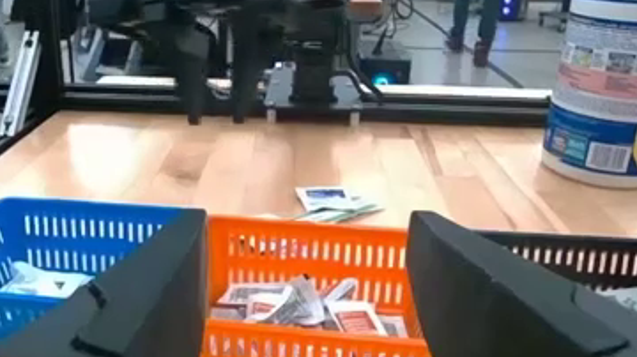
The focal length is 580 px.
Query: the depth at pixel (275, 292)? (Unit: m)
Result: about 0.372 m
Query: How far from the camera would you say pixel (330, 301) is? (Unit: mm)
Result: about 379 mm
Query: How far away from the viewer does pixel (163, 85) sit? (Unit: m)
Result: about 0.796 m
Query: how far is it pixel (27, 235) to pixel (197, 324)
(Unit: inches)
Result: about 14.1 in
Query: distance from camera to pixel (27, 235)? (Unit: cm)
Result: about 39.7 cm
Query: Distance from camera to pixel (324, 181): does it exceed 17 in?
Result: yep
